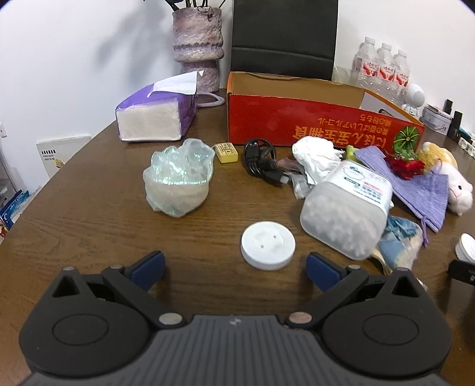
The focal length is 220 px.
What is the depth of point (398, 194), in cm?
20.2
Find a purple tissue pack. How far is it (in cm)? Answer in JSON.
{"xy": [157, 113], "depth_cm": 28.1}
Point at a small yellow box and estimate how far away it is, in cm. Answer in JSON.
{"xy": [227, 152], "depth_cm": 26.4}
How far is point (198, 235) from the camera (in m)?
0.181
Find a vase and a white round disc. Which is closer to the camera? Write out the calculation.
Vase: pixel (199, 41), depth ≈ 42.9 cm
White round disc: pixel (268, 250), depth ≈ 15.9 cm
Depths: 15.9 < 42.9
Closer to the camera: white round disc
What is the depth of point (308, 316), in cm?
6.1
